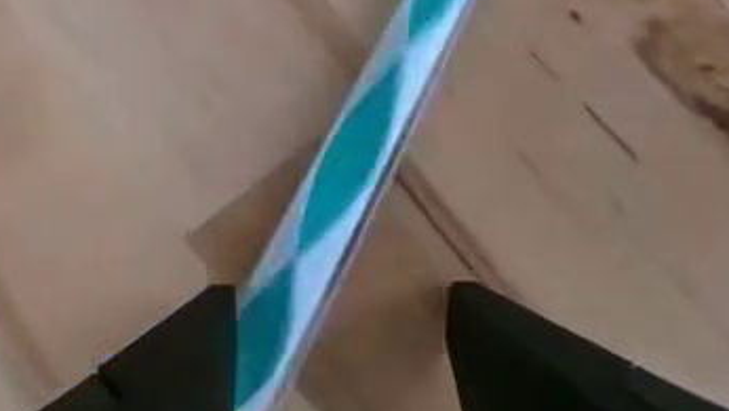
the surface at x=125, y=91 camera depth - 0.122 m
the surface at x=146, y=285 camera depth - 0.130 m
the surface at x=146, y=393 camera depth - 0.067 m
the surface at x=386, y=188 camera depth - 0.117 m
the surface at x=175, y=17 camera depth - 0.117 m
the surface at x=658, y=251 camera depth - 0.117 m
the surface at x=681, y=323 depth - 0.119 m
